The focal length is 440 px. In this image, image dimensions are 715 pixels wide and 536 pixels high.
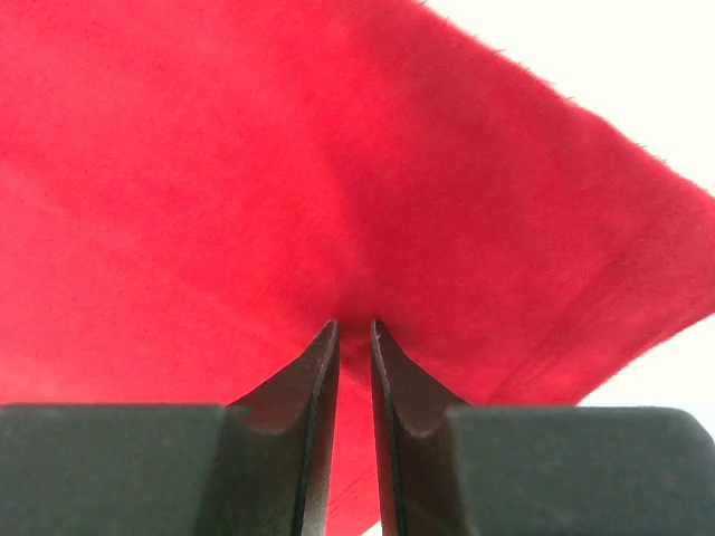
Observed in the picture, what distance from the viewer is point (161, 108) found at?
12.6 centimetres

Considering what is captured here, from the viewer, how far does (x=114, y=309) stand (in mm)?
169

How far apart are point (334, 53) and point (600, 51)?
6.4 centimetres

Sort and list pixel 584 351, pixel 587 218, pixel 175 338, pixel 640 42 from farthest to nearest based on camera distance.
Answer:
pixel 175 338 > pixel 584 351 > pixel 587 218 > pixel 640 42

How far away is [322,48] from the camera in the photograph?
0.11m

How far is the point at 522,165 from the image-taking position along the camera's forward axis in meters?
0.12

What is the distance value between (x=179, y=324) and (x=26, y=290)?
0.06 m

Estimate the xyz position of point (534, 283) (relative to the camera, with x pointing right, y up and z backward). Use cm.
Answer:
(5.4, -0.3, -13.4)

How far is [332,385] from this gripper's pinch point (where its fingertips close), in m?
0.04

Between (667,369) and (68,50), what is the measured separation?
0.21 metres

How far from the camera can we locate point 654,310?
5.17 inches

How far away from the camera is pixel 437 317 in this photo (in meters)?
0.15

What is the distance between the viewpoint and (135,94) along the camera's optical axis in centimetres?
12.5

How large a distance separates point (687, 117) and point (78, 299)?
206mm

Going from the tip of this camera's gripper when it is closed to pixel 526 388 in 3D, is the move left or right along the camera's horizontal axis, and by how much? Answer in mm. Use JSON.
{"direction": "right", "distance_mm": 61}

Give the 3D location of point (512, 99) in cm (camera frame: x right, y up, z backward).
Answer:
(3.9, 4.4, -11.1)

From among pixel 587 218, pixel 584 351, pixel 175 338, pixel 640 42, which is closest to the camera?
pixel 640 42

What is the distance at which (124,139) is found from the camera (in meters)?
0.13

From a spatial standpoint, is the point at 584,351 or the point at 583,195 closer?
the point at 583,195

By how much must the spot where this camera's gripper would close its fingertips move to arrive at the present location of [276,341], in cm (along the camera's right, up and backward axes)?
(-2.9, -0.6, -1.4)

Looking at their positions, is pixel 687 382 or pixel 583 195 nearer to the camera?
pixel 583 195

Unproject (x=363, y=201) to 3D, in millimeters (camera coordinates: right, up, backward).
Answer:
(2, 21, -130)

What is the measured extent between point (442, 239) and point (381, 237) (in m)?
0.02

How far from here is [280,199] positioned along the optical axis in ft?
0.44

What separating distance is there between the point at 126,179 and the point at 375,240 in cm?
8.1

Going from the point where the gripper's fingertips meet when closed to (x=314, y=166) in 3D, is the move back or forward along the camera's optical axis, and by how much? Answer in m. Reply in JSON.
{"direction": "back", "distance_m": 0.023}
